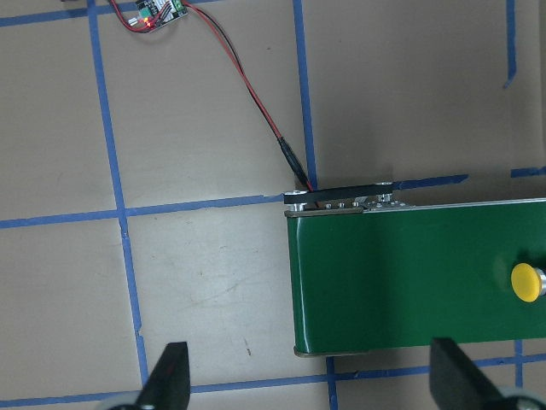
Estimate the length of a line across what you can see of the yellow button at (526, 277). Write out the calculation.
True size ≈ 4.0 cm
Edges: (525, 263), (528, 302)
Apparent size = √((528 − 525)² + (302 − 263)²) = 39 px
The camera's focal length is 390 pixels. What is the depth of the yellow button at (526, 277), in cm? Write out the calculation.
Distance = focal length × true size / apparent size = 390 × 4.0 / 39 = 40.0 cm
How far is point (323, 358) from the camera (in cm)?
51.6
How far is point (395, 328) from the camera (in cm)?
42.8
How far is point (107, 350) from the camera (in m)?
0.52
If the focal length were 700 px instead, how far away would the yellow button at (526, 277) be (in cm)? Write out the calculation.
Distance = focal length × true size / apparent size = 700 × 4.0 / 39 = 71.8 cm
